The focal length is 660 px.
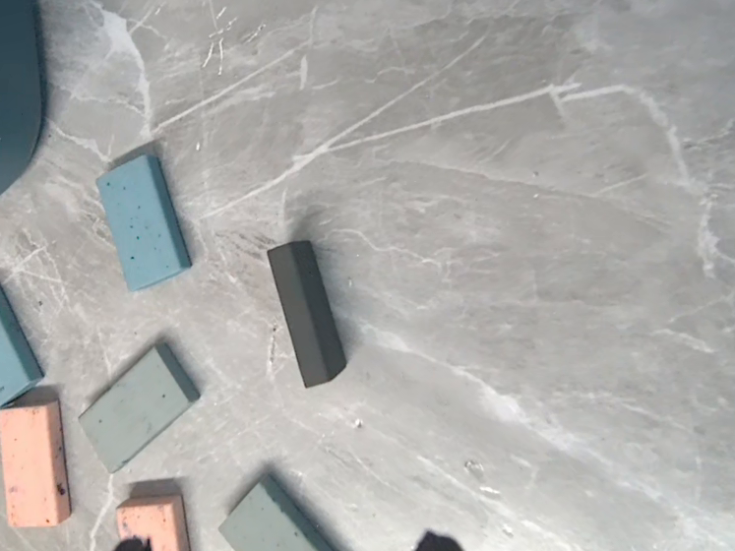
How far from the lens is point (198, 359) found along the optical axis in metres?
0.256

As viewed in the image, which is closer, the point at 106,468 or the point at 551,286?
the point at 551,286

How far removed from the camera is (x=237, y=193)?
248mm

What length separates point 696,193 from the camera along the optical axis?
0.717 feet

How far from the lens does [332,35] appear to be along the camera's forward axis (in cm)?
23.7

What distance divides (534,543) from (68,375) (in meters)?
0.185

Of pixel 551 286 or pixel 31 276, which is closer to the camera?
pixel 551 286

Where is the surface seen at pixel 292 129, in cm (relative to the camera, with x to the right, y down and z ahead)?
(-2.9, -5.2, 24.2)

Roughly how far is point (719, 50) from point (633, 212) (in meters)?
0.053

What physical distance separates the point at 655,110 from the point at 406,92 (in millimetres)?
79

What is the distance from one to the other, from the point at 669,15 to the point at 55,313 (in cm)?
24.9

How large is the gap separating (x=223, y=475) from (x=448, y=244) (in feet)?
0.387

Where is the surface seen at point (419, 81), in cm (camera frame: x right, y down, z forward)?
(1.7, -6.5, 23.2)

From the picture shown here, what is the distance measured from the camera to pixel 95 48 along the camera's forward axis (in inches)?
10.08

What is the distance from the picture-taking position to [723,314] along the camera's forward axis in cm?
22.0

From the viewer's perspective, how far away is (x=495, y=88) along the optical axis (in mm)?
227

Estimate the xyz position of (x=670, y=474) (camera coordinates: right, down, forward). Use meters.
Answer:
(0.092, 0.056, 0.226)

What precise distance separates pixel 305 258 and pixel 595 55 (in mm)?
115

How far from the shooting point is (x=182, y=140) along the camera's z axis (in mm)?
251

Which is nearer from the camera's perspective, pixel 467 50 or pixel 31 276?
pixel 467 50

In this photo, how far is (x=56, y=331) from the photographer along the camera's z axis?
0.878 ft
